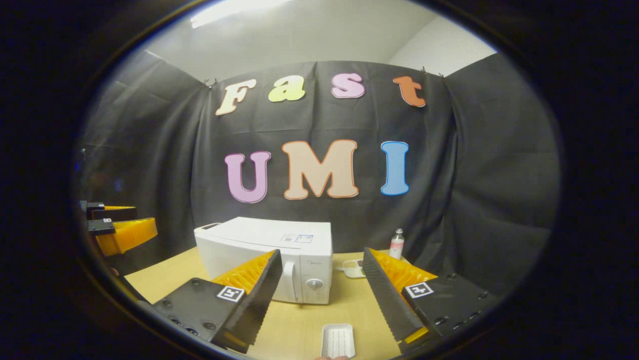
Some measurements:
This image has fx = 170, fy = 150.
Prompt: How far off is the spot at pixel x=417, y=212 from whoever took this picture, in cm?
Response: 72.8 centimetres.

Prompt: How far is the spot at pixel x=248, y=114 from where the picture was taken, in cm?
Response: 77.1 centimetres.

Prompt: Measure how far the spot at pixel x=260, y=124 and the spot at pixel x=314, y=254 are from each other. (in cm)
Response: 75.1 centimetres.

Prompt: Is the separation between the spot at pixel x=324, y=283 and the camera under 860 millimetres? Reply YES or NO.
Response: YES.

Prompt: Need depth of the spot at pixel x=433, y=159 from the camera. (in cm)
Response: 69.3 centimetres.

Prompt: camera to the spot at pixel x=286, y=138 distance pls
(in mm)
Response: 764 millimetres.

